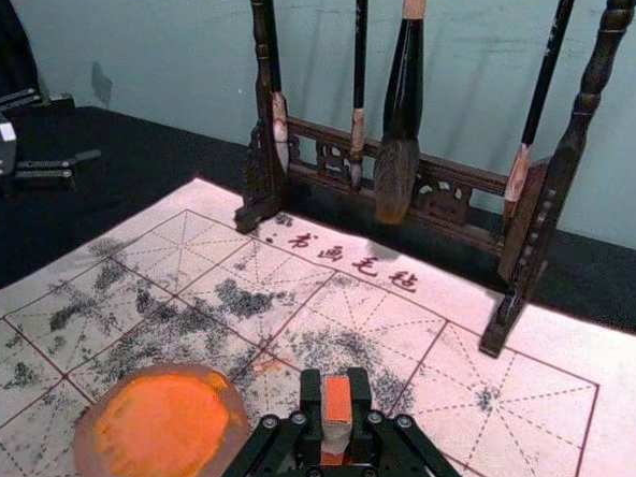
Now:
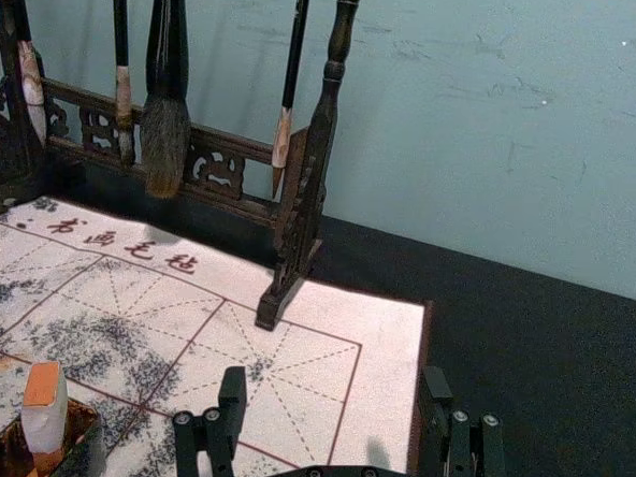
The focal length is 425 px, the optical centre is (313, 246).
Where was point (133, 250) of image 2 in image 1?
[360, 266]
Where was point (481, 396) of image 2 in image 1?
out of view
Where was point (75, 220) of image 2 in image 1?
[308, 235]
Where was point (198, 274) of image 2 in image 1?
[419, 293]
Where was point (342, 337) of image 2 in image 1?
[575, 374]
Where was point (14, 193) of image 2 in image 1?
[262, 212]
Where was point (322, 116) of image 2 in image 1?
[568, 151]
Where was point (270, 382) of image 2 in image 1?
[499, 414]
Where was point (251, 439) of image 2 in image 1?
[486, 471]
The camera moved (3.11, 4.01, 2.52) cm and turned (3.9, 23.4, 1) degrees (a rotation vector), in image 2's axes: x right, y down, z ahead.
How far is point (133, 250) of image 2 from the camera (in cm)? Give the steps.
Same point in image 1: (360, 266)
Lens distortion: small
Without the rotation = (360, 266) rotated by (-3.9, -23.4, -1) degrees = (183, 298)
Shift in x = 183 - 133 = 50 px
Pixels from centre = 183 - 313 = -130 px
Depth = (focal length × move right - pixels from centre × move ahead) / shift = (425 × 3.11 - (-130) × 2.52) / 50 = (1321.75 - (-327.6)) / 50 = 1649.35 / 50 = 33.0 cm
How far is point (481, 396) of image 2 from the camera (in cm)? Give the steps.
Same point in image 1: out of view, so can't triangulate
Estimated depth ≈ 26.6 cm
